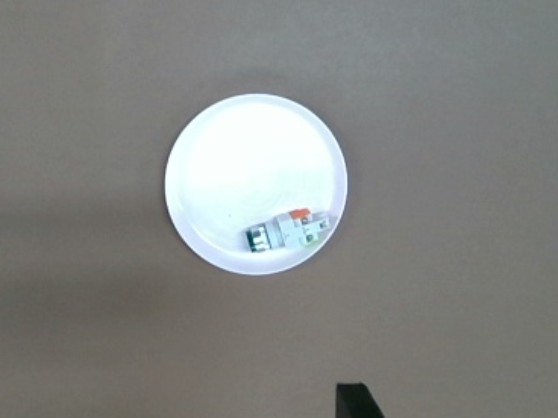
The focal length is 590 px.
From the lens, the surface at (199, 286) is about 25 in away.
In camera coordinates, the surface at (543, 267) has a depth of 26 in.
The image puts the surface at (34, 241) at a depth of 24 in.
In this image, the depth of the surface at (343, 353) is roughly 26 in.
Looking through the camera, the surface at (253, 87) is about 24 in away.
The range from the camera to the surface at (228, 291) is 25 in.
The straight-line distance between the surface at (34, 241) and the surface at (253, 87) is 11 in.
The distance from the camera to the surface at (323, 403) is 26 in.
